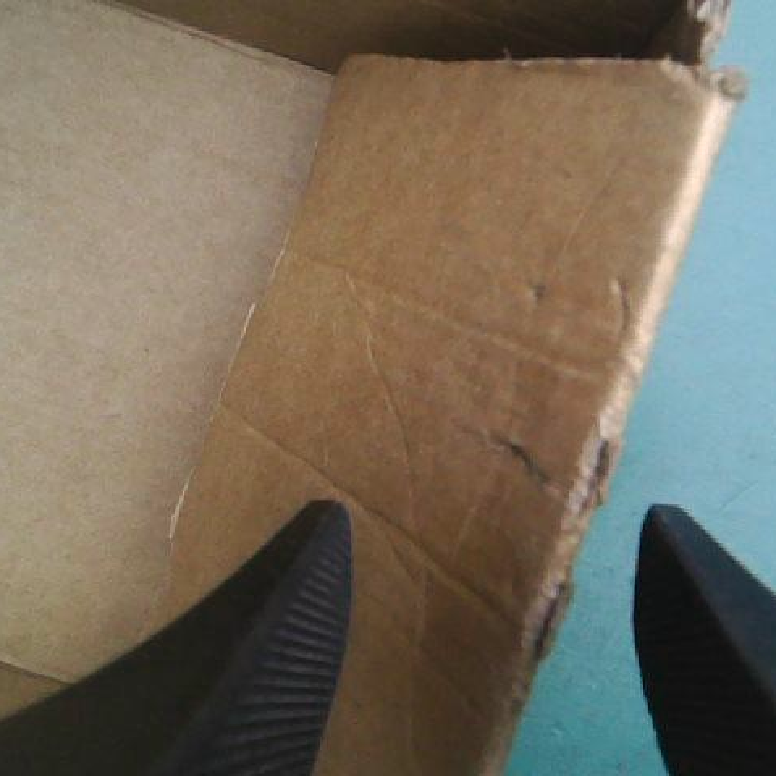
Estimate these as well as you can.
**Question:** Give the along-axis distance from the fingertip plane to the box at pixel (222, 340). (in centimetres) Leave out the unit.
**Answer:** 9.7

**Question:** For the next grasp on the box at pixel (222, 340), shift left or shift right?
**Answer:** left

